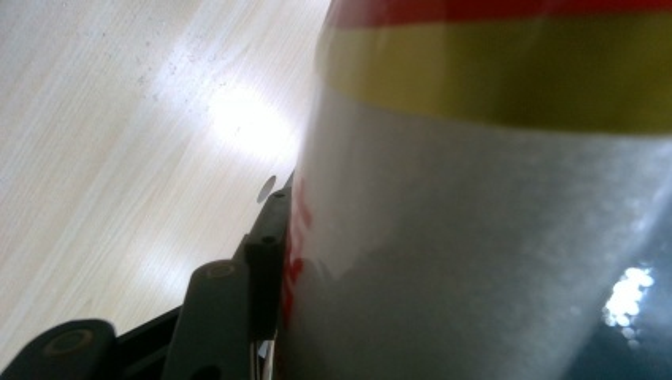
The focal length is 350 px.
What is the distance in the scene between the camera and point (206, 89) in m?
0.252

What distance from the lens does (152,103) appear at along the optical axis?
0.702ft

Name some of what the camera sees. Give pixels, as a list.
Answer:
- bag (490, 238)

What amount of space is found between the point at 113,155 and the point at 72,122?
0.040 meters

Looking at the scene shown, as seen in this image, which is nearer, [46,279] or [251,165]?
[46,279]

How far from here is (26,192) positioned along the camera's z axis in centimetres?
17.2

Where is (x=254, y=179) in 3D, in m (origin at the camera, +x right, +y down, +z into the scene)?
(-0.102, -0.013, 0.435)

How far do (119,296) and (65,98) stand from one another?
0.209 metres

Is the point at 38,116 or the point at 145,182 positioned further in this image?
the point at 145,182

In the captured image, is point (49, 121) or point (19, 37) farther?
point (49, 121)

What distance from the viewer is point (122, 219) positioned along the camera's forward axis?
252mm

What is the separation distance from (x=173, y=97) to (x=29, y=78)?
0.086 metres

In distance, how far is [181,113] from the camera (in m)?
0.242

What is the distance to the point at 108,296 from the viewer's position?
29.0 cm

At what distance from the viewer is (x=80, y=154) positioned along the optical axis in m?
0.187

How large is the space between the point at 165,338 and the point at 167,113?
0.198 metres

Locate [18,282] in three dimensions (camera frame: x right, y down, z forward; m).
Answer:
(-0.186, 0.054, 0.201)

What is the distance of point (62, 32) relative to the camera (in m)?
0.145
